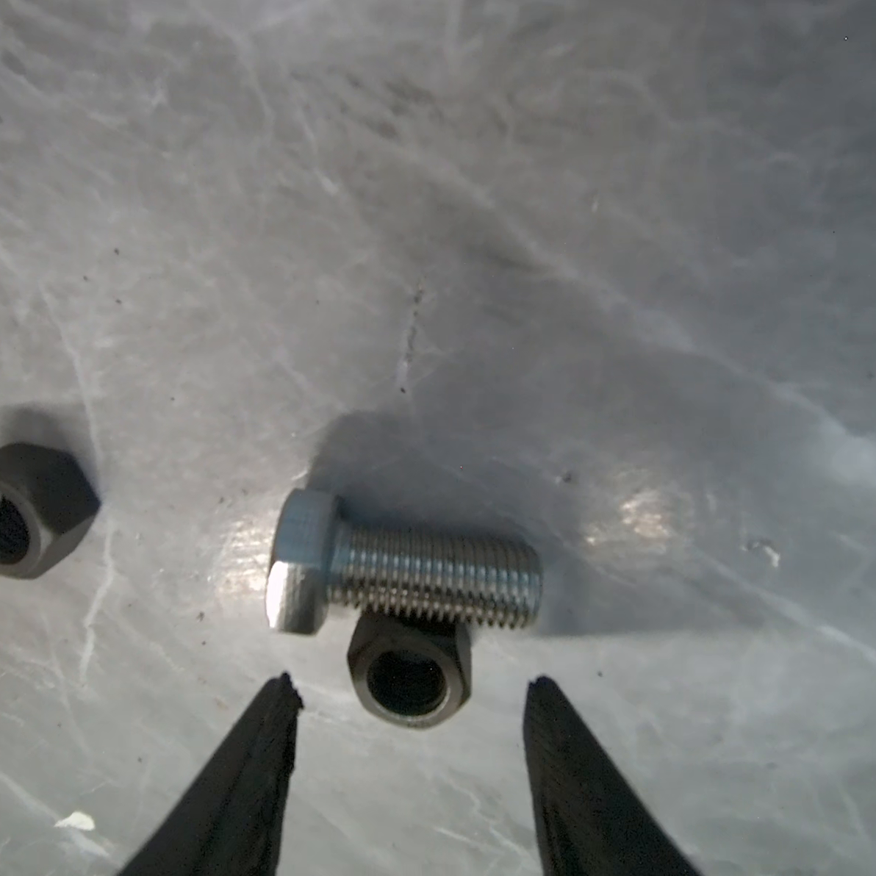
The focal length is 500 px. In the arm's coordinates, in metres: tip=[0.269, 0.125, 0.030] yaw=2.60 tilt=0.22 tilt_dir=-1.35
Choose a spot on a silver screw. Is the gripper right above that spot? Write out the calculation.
Silver screw: pixel (407, 566)
Spot straight below the gripper: (411, 662)
Error right in the picture ≈ 0.000 m
Error up in the picture ≈ 0.026 m
Picture right, in the arm's axes = (cos(yaw), sin(yaw)) = (cos(2.60), sin(2.60)) = (-0.857, 0.516)
Picture up, in the arm's axes = (-sin(yaw), cos(yaw)) = (-0.516, -0.857)
Move = error right · picture right + error up · picture up = 0.000 · (-0.857, 0.516) + 0.026 · (-0.516, -0.857) = (-0.013, -0.022) m
Goal = tip + move = (0.269, 0.125) + (-0.013, -0.022) = (0.256, 0.103) m
Distance to move = √((-0.013)² + (-0.022)²) = 0.026 m
Lined up (within 0.02 m)? 0.026 ≥ 0.02, so no
